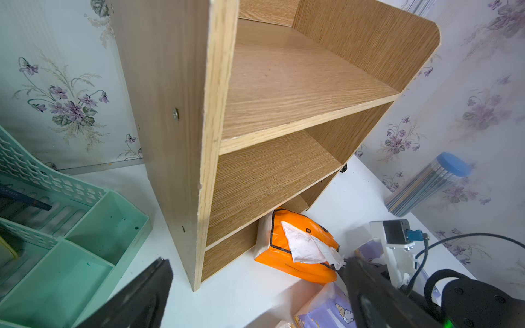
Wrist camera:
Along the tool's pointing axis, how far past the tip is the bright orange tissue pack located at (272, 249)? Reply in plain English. The forward offset of the bright orange tissue pack located at (272, 249) from the gripper's fingertips along the approach axis is 169 mm.
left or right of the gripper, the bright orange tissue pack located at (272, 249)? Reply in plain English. Measured against the claw, the bright orange tissue pack located at (272, 249) lies right.
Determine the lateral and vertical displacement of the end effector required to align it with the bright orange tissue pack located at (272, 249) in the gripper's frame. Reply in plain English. To line the gripper up with the bright orange tissue pack located at (272, 249) in its own frame, it should move 24 mm right and 197 mm down.
